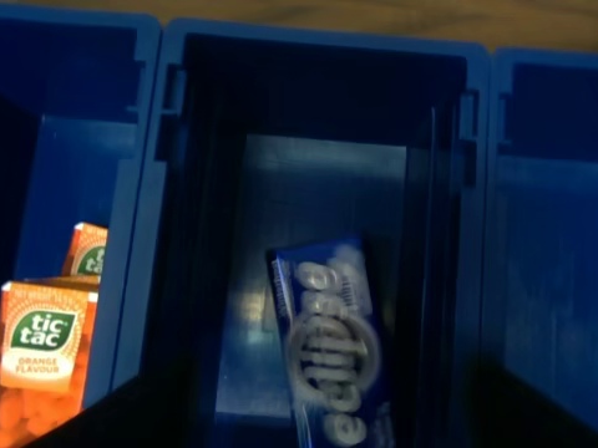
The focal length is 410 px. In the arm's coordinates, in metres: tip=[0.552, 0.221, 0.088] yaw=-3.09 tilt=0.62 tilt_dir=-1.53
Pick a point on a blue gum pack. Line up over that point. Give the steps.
Blue gum pack: pixel (334, 342)
Spot straight below the gripper: (334, 329)
Offset right in the picture: about 0.000 m
Offset up in the picture: about -0.005 m
Picture right, in the arm's axes = (cos(yaw), sin(yaw)) = (cos(-3.09), sin(-3.09)) = (-0.999, -0.052)
Picture up, in the arm's axes = (-sin(yaw), cos(yaw)) = (0.052, -0.999)
Move = offset right * picture right + offset up * picture up = 0.000 * (-0.999, -0.052) + (-0.005) * (0.052, -0.999) = (0.000, 0.005) m
Target = tip + move = (0.552, 0.221) + (0.000, 0.005) = (0.552, 0.226) m
Length of the move = sqrt(0.000^2 + 0.005^2) = 0.005 m
Lined up before moving (within 0.02 m)? 0.005 < 0.02, so yes
